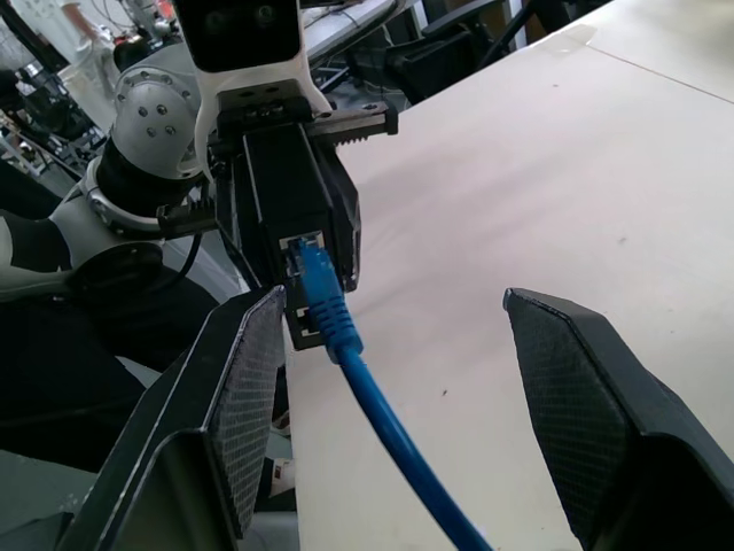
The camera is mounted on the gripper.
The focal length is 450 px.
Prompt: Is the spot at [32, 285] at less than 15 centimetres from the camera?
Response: No

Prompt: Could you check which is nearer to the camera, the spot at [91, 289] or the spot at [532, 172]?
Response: The spot at [91, 289]

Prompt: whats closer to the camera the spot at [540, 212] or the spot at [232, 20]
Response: The spot at [232, 20]

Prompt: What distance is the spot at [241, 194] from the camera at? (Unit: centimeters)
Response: Approx. 14.4 centimetres

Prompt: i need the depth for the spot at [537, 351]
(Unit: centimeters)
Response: Approx. 8.8 centimetres

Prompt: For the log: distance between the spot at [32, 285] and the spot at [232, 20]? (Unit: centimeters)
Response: Approx. 21.1 centimetres

